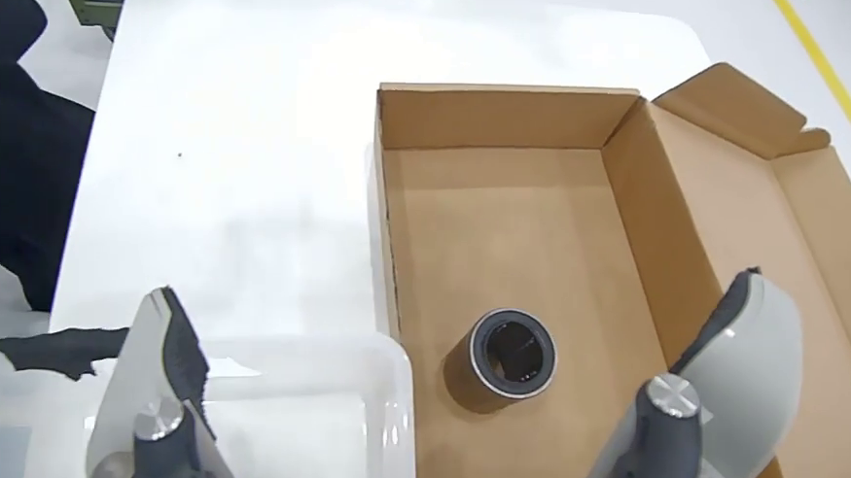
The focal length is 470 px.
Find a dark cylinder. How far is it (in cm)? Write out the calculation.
Position in the image: (518, 350)
Edge pixels: (468, 332), (532, 396)
Span in pixels = √((532 − 468)² + (396 − 332)²) = 91 px
Actual span ≈ 4.8 cm
Depth = focal length × actual span ÷ span in pixels = 470 × 4.8 ÷ 91 = 24.8 cm
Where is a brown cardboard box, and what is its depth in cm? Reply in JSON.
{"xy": [610, 214], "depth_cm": 38.5}
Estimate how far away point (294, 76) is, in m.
0.40
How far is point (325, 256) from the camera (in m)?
0.34
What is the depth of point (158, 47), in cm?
39.2
